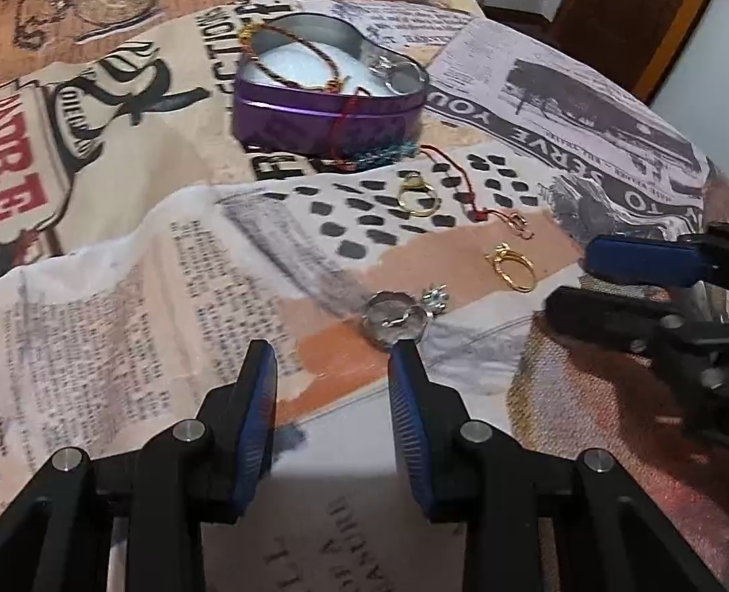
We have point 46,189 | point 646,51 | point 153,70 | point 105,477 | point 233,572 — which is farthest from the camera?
point 646,51

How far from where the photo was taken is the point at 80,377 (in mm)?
121

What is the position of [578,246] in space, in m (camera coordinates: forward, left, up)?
(0.185, -0.106, 0.022)

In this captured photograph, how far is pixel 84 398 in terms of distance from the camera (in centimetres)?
11.8

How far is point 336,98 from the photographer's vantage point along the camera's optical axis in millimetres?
166

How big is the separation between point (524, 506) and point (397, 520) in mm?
49

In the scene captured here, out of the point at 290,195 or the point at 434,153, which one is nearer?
the point at 290,195

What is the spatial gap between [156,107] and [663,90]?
1.306 m

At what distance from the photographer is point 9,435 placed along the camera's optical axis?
0.329ft

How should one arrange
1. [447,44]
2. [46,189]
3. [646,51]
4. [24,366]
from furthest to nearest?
[646,51] > [447,44] > [46,189] > [24,366]

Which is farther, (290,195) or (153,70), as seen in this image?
(153,70)

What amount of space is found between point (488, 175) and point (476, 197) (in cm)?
2.0

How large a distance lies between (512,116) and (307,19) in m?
0.143

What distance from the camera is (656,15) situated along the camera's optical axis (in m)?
1.138

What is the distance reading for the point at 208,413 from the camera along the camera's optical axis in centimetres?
8.6

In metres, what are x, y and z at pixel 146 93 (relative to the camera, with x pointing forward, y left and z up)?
(0.185, 0.119, 0.109)

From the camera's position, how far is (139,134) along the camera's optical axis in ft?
0.562

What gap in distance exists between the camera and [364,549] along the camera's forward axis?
3.77 inches

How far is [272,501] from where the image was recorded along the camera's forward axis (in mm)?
101

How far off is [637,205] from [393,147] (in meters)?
0.153

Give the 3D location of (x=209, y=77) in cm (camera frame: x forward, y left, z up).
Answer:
(20.2, 8.8, 12.4)

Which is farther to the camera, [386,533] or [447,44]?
[447,44]

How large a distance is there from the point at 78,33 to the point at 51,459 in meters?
0.490
